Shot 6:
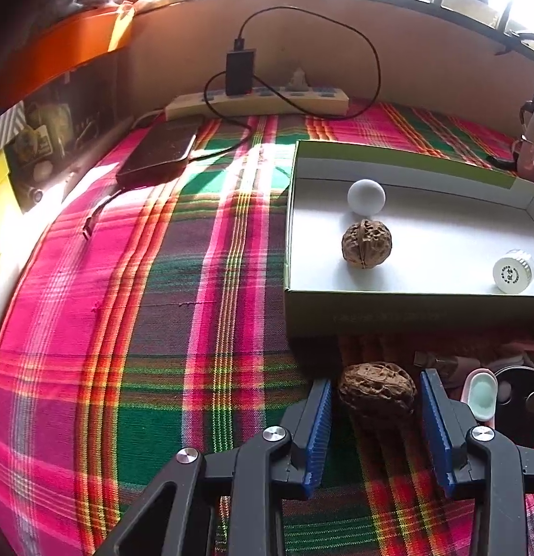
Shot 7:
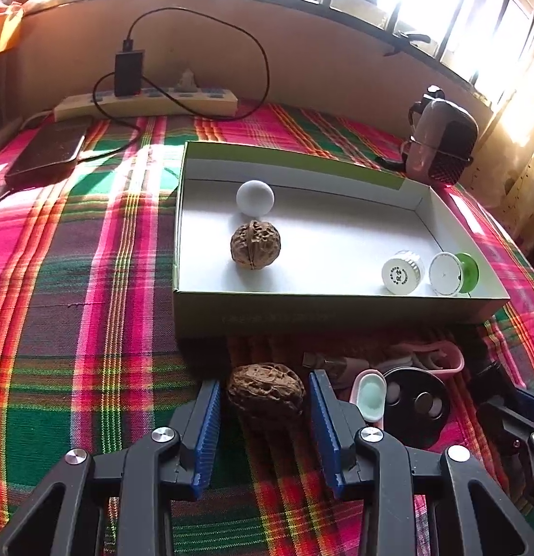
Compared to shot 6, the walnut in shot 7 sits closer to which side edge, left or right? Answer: left
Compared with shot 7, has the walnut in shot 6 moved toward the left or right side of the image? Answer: right
